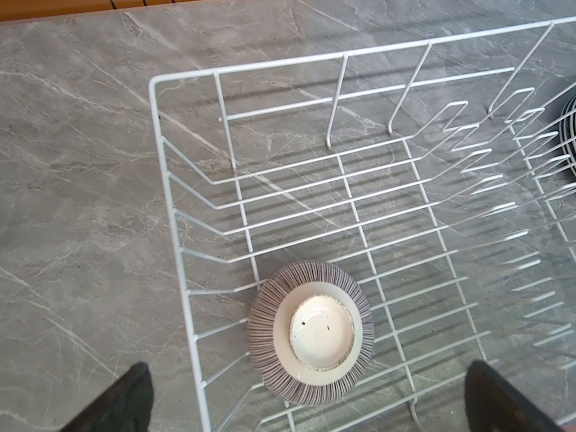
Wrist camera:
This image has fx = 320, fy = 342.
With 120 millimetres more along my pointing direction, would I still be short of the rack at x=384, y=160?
yep
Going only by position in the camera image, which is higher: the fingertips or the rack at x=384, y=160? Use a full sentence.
The rack at x=384, y=160 is higher in the camera image.
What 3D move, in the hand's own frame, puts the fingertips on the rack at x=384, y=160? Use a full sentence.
The fingertips will meet the rack at x=384, y=160 after a gripper-frame move of 92 millimetres right, 47 millimetres down and 298 millimetres forward.
